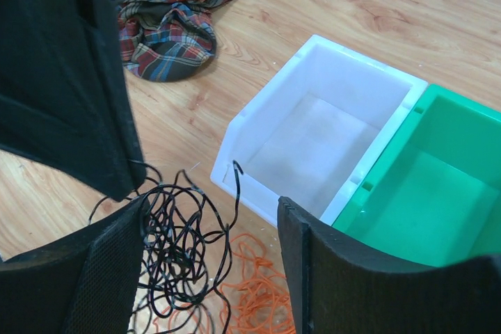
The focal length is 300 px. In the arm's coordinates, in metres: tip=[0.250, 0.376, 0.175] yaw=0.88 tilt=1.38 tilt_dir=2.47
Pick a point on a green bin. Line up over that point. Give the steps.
Green bin: pixel (432, 211)
Going straight down, the gripper lands at: (238, 267)
Error right in the picture ≈ 0.192 m
Error up in the picture ≈ 0.047 m
Picture right, in the arm's axes = (cos(yaw), sin(yaw)) = (cos(0.88), sin(0.88)) = (0.637, 0.771)
Picture up, in the arm's axes = (-sin(yaw), cos(yaw)) = (-0.771, 0.637)
Move = error right × picture right + error up × picture up = 0.192 × (0.637, 0.771) + 0.047 × (-0.771, 0.637) = (0.086, 0.178) m
Goal = tip + move = (0.250, 0.376) + (0.086, 0.178) = (0.336, 0.554) m
Distance to move = √(0.086² + 0.178²) = 0.198 m
Lined up before the move (within 0.02 m)? 0.198 ≥ 0.02, so no
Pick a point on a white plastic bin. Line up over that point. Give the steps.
White plastic bin: pixel (309, 133)
Going straight down, the gripper lands at: (238, 267)
Error right in the picture ≈ 0.086 m
Error up in the picture ≈ 0.145 m
Picture right, in the arm's axes = (cos(yaw), sin(yaw)) = (cos(0.88), sin(0.88)) = (0.637, 0.771)
Picture up, in the arm's axes = (-sin(yaw), cos(yaw)) = (-0.771, 0.637)
Move = error right × picture right + error up × picture up = 0.086 × (0.637, 0.771) + 0.145 × (-0.771, 0.637) = (-0.057, 0.159) m
Goal = tip + move = (0.250, 0.376) + (-0.057, 0.159) = (0.193, 0.535) m
Distance to move = √((-0.057)² + 0.159²) = 0.169 m
Lined up before the move (within 0.02 m)? 0.169 ≥ 0.02, so no
